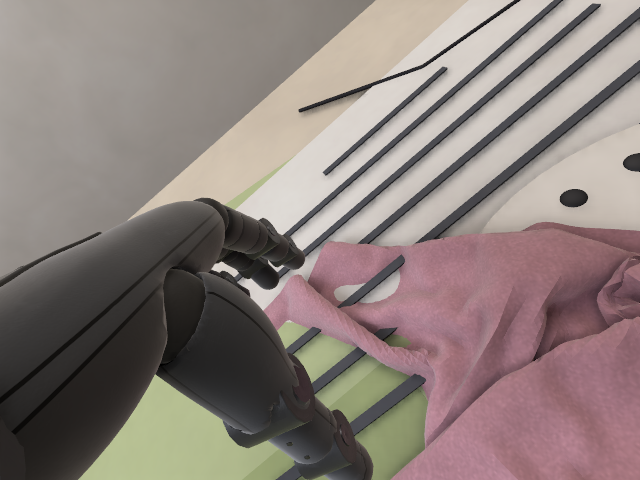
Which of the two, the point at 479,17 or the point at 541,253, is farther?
the point at 479,17

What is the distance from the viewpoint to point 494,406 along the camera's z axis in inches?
6.57

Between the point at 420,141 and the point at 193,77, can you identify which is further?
the point at 193,77

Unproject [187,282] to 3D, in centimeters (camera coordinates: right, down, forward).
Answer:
(-3.4, 1.1, 8.3)

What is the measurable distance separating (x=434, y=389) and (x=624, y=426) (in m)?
0.09

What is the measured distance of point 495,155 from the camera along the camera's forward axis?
0.28 m

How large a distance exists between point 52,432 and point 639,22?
440 mm

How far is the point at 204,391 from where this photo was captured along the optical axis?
84 mm

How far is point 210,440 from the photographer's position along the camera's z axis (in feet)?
0.94

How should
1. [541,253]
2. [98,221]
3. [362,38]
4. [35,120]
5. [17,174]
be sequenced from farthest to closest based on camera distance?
[98,221] → [17,174] → [35,120] → [362,38] → [541,253]

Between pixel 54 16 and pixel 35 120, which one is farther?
pixel 35 120

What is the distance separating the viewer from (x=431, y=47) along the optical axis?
412mm

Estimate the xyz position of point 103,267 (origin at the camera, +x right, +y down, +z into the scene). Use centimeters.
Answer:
(-4.6, 0.6, 6.8)

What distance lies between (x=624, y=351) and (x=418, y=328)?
0.11 m

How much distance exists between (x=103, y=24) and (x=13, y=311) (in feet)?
4.61

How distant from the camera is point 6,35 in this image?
99.5 centimetres

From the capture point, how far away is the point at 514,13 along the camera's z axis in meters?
0.36

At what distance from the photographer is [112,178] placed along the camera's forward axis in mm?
1371

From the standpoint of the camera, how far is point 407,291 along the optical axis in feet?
0.84

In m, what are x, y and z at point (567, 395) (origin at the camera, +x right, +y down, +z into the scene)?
(0.123, 0.077, 0.159)

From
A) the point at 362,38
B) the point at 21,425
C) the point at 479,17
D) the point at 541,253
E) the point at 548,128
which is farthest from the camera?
the point at 362,38

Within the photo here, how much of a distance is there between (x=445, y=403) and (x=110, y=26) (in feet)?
4.66

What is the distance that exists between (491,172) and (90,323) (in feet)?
0.97
